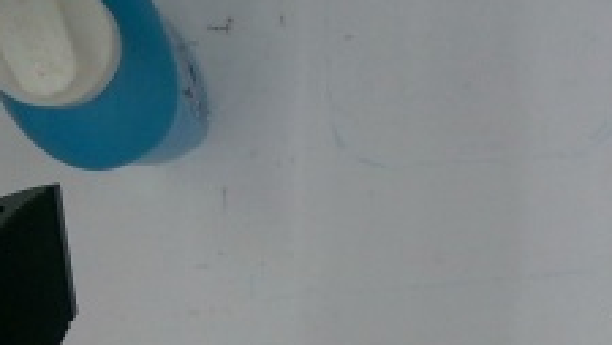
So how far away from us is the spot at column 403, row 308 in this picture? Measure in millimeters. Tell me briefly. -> About 345 mm.
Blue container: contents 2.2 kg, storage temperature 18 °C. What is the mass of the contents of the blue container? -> 2.2 kg
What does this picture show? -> It shows a blue container with a white top on a marked, pale surface, with a dark object at the lower left edge.
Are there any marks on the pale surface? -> Yes, a few.
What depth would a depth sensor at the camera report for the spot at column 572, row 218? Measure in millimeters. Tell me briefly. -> It's 356 mm away.
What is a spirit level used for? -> It is used to check whether a surface is perfectly horizontal or vertical.
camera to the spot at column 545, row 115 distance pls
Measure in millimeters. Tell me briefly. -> Looks like 353 mm.
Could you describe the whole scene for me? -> A pale grey-white surface fills most of the view, with faint bluish lines and a few small dark marks on it. A blue container with a white top is in the upper left corner, partly cut off. Below it, a black angular object comes in from the left edge.
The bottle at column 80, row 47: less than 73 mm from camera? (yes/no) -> no
